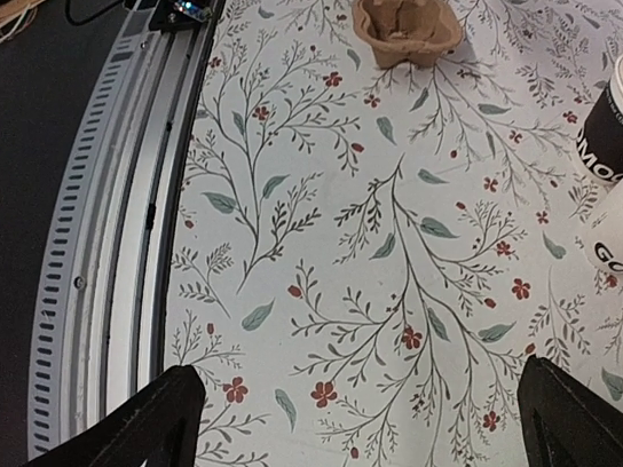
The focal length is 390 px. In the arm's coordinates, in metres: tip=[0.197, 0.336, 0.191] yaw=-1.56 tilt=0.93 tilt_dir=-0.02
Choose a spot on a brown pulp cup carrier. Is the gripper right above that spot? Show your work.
Brown pulp cup carrier: at (405, 23)
Where the gripper would land: (348, 384)
Offset right in the image ≈ 0.067 m
Offset up in the image ≈ 0.344 m
Image right, in the arm's axes = (cos(yaw), sin(yaw)) = (cos(-1.56), sin(-1.56)) = (0.011, -1.000)
Image up, in the arm's axes = (-sin(yaw), cos(yaw)) = (1.000, 0.011)
Move = offset right × image right + offset up × image up = 0.067 × (0.011, -1.000) + 0.344 × (1.000, 0.011) = (0.345, -0.063) m
Goal = tip + move = (0.197, 0.336) + (0.345, -0.063) = (0.542, 0.273) m
Length of the move = √(0.345² + (-0.063)²) = 0.351 m
Lined up (within 0.02 m)? 0.351 ≥ 0.02, so no
